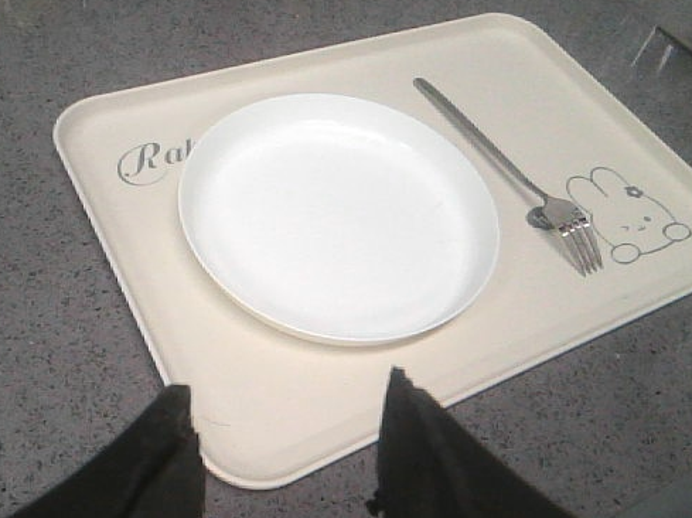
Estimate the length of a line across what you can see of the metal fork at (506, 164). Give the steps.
True size ~ 17.7 cm
Edge pixels: (422, 78), (602, 263)
Size in pixels = sqrt((602 - 422)**2 + (263 - 78)**2) = 258 px
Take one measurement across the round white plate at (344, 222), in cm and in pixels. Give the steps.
True size ~ 18.1 cm
Edge pixels: (183, 175), (494, 264)
Size in pixels = sqrt((494 - 183)**2 + (264 - 175)**2) = 323 px
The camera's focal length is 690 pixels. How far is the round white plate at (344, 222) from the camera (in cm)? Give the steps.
Distance = focal length * true size / size in pixels = 690 * 18.1 / 323 = 38.7 cm
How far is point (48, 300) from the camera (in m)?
0.352
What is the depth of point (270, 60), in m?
0.471
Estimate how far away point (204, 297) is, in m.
0.364
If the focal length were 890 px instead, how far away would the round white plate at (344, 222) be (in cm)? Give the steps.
Distance = focal length * true size / size in pixels = 890 * 18.1 / 323 = 49.9 cm
